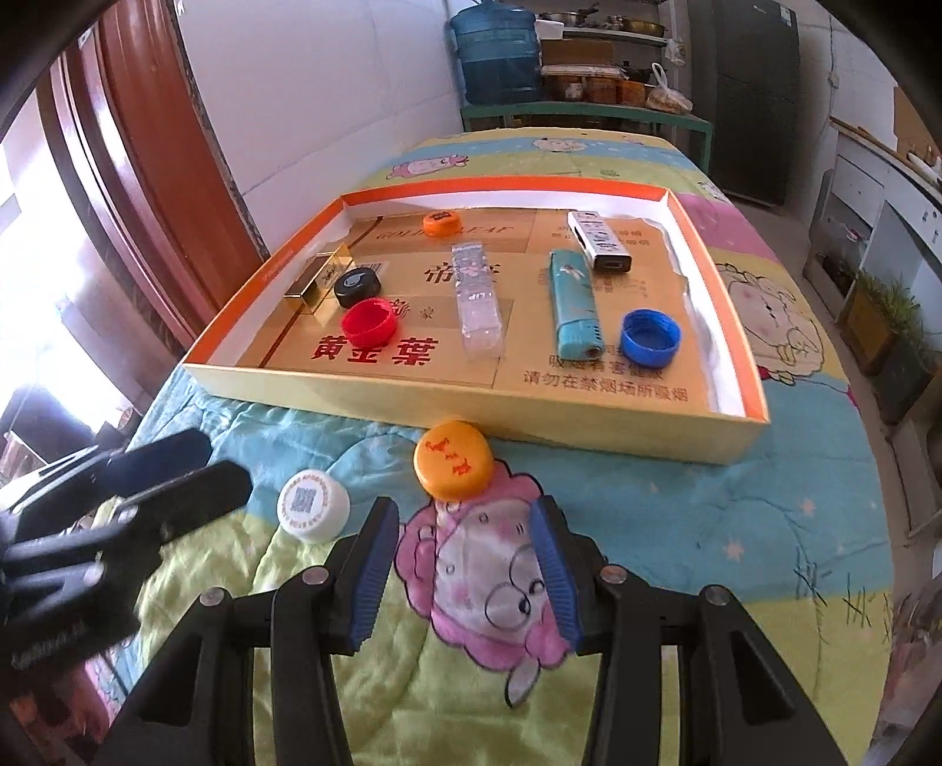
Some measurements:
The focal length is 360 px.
For the teal lighter at 574,303 versus the white cap at 312,505, closer to the camera is the white cap.
Between the gold box and the orange cap at 451,458, the one that comes first in depth is the orange cap.
The real width of the orange cap at 451,458 is roughly 3 cm.
The distance between the lens and the white lighter at 600,238 is 21 cm.
The estimated depth of the shallow orange-rimmed cardboard tray from the camera is 13 cm.
Relative to the camera, the cartoon quilt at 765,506 sits at a depth of 11 cm.
